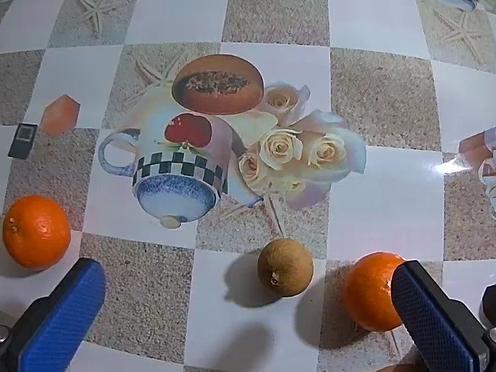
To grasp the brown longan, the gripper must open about 2.5 centimeters.
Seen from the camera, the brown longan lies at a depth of 14.2 centimeters.
